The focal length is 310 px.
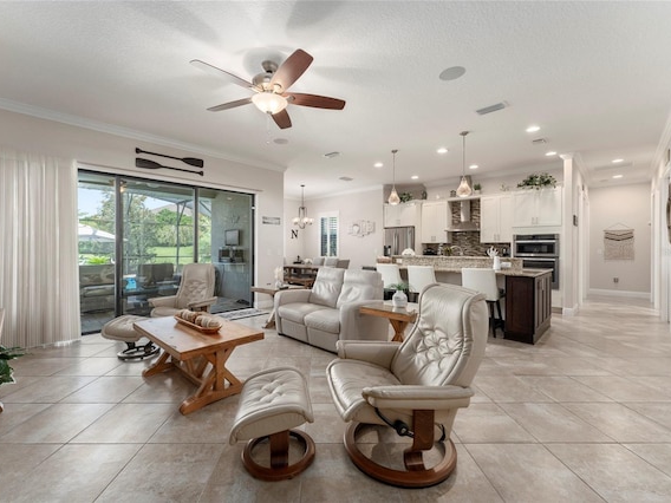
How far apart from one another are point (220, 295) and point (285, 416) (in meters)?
4.96

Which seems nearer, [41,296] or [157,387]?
[157,387]

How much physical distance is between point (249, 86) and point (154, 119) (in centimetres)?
229

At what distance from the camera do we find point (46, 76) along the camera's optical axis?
3006 mm

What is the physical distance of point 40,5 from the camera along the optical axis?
214cm

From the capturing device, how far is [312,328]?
3.83 m

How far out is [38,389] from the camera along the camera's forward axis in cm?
262

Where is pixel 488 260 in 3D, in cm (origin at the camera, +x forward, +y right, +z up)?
(530, 256, -15)

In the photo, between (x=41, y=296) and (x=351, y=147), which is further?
(x=351, y=147)

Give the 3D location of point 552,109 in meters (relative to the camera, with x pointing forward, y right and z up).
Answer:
(3.92, 2.66, 1.76)

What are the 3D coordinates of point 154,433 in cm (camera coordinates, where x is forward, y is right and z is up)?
(204, -122, -123)

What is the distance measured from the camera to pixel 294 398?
172 cm

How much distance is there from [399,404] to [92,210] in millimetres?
4973

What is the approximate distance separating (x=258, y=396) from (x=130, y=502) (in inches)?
29.4

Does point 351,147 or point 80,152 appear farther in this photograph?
point 351,147

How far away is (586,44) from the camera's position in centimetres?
267

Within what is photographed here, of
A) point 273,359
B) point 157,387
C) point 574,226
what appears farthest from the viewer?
point 574,226

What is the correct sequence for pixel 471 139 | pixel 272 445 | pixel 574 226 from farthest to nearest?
1. pixel 574 226
2. pixel 471 139
3. pixel 272 445

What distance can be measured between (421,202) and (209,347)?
690cm

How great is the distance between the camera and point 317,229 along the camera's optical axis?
1046 cm

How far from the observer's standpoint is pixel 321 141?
16.6ft

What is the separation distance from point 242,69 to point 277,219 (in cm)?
379

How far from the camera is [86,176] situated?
431 centimetres
